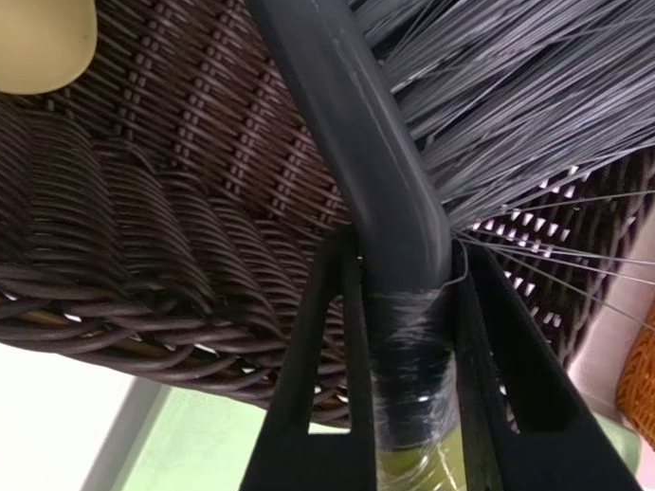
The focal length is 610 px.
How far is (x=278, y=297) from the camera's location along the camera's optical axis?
16.2cm

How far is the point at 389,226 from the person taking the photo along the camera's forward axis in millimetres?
127

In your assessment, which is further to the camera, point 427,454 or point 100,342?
point 427,454

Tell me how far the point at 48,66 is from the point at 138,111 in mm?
33

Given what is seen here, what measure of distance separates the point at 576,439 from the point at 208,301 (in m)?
0.082

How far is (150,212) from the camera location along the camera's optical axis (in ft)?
0.535

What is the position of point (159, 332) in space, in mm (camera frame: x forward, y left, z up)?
(128, 35, -18)

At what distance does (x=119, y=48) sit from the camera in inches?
7.67

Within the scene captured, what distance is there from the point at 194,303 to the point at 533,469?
79 millimetres

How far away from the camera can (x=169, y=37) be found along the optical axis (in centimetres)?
20.2

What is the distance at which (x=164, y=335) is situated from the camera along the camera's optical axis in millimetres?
129

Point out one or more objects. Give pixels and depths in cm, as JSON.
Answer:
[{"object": "brush", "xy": [352, 112], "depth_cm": 11.9}, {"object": "yellow spoon", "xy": [7, 3], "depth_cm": 16.4}]

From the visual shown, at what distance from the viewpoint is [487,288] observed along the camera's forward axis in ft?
0.428

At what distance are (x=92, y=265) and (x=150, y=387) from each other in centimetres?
12.8

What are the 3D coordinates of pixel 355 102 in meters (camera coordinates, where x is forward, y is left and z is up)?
(0.119, -0.006, 0.027)

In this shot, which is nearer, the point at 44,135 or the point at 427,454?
the point at 427,454

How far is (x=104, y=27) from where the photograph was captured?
0.627 feet
